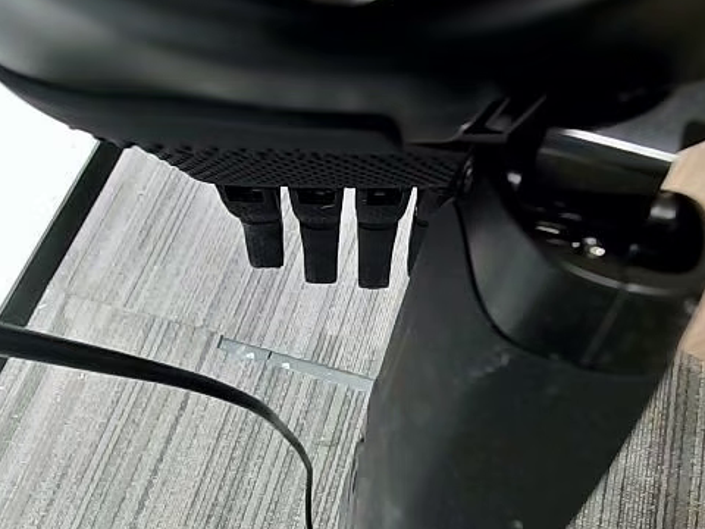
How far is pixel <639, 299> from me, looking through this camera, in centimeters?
Depth: 4.7 centimeters.
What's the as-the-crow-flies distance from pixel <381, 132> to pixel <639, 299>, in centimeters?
Straight line: 3.6 centimeters.
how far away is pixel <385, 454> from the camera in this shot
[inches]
About 2.7 inches from the camera.
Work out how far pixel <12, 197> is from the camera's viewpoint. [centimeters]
Around 66.0 centimeters.
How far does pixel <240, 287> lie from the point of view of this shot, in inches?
The depth is 24.6 inches.
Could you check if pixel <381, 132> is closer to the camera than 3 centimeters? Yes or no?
No.
